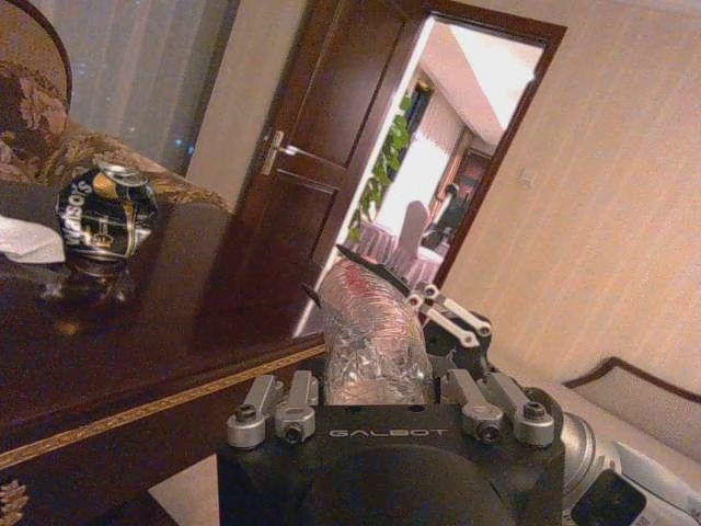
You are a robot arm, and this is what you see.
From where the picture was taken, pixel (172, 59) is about 106.2 inches away.
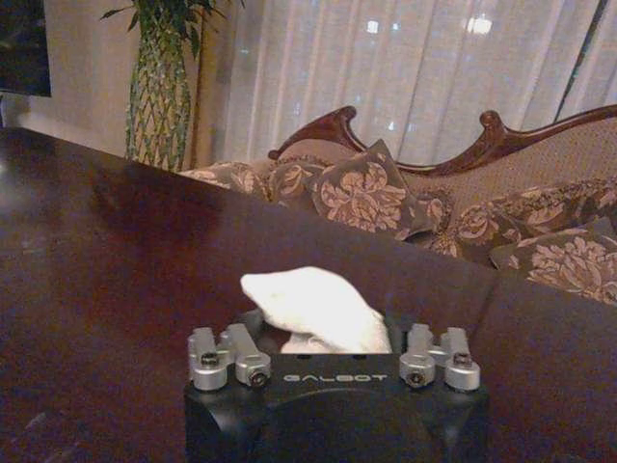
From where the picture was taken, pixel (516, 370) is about 8.5 inches away.
